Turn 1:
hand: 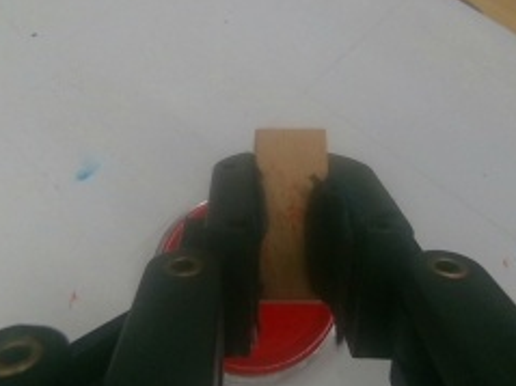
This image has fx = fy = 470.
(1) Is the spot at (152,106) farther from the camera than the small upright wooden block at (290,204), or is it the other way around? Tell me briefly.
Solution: The spot at (152,106), by depth.
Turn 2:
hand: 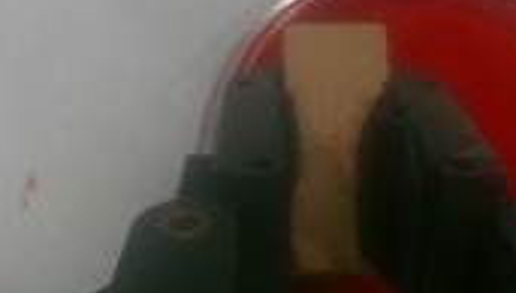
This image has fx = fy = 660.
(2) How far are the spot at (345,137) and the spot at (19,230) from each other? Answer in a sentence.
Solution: I get 6.5 cm.
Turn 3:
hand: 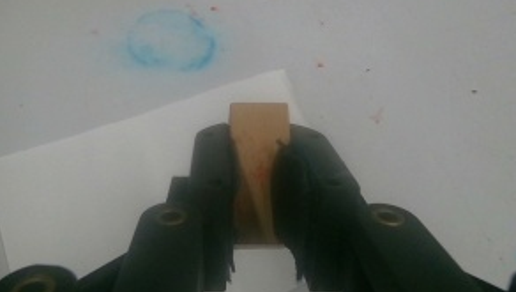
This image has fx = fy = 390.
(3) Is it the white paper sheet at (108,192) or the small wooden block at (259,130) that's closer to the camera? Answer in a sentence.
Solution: I'd say the small wooden block.
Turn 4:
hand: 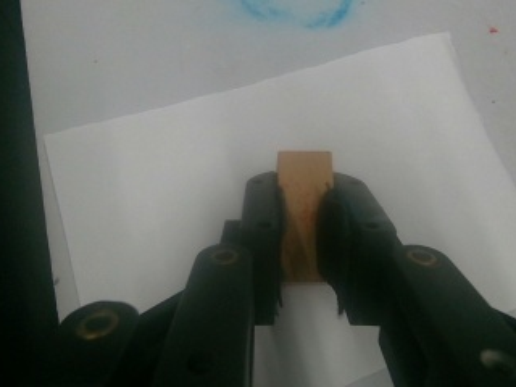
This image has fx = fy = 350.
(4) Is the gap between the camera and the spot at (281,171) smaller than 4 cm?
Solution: no
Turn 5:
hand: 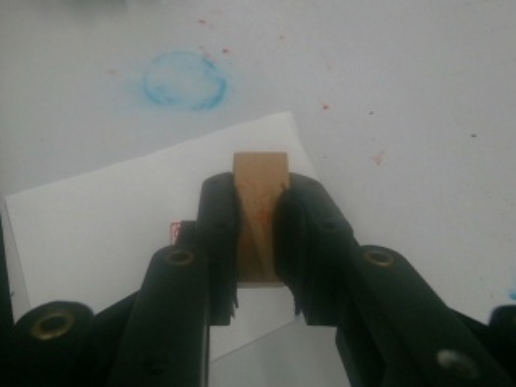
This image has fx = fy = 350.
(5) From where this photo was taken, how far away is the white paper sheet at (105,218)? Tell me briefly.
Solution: Looks like 16.1 cm.
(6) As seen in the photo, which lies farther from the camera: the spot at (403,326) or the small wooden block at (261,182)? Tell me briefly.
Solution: The small wooden block at (261,182).
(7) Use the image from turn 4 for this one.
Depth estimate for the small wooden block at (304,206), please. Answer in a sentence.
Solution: I'd estimate 9.2 cm.
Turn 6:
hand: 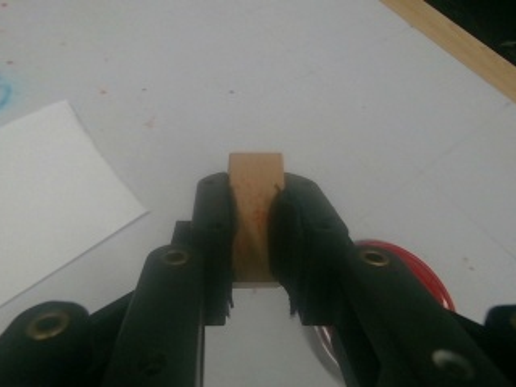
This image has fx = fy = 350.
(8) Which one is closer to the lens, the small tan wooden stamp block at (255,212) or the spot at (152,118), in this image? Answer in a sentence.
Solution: It looks like the small tan wooden stamp block at (255,212) is nearer.
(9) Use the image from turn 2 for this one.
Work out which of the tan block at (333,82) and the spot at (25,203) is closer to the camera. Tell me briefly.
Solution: the tan block at (333,82)
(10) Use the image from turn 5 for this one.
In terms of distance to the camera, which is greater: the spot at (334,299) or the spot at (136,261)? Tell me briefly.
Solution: The spot at (136,261), I'd say.
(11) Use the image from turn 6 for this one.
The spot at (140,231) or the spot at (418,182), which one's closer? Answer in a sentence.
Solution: The spot at (140,231) is nearer.
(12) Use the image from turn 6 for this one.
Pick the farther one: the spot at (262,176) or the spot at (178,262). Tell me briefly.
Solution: The spot at (262,176).
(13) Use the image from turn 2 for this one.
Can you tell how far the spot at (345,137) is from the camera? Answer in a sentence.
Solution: The camera is 9.3 cm from the spot at (345,137).
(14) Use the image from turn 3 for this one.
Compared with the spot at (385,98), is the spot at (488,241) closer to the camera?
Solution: yes
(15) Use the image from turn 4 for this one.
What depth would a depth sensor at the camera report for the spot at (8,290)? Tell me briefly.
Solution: Looks like 10.6 cm.
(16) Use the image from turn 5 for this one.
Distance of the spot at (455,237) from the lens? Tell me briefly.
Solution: Estimated at 19.3 cm.
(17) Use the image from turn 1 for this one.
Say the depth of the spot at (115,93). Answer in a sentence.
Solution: It's 24.4 cm away.
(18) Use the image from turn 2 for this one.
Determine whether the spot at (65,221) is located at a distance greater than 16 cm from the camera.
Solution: no
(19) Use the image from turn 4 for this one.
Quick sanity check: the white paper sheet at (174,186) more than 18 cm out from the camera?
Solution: no
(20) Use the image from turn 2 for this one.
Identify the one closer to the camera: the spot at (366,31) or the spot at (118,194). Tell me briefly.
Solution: The spot at (366,31), I think.
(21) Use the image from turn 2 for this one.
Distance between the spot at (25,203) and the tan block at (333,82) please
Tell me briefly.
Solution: Just about 6.4 cm.
